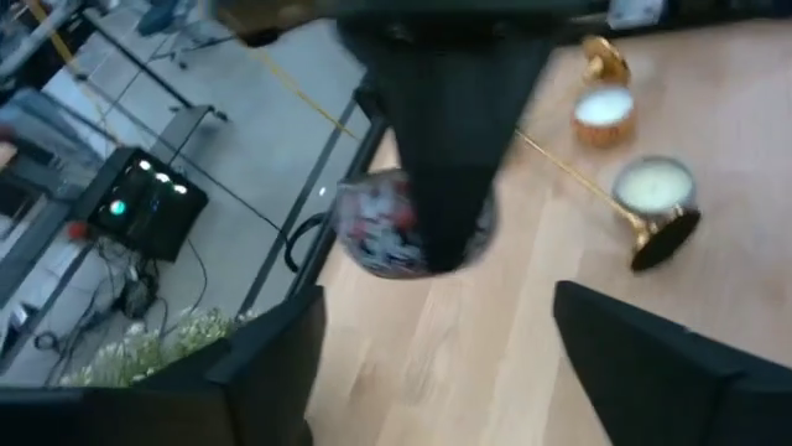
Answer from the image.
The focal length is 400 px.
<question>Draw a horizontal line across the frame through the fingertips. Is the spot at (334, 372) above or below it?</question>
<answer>Below.</answer>
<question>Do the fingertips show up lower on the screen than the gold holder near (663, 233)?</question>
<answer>Yes.</answer>
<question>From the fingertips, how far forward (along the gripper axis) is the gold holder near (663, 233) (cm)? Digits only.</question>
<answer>19.0</answer>
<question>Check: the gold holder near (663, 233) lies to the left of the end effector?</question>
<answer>No.</answer>
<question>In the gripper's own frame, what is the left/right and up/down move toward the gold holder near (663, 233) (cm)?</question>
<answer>right 19.3 and down 5.4</answer>
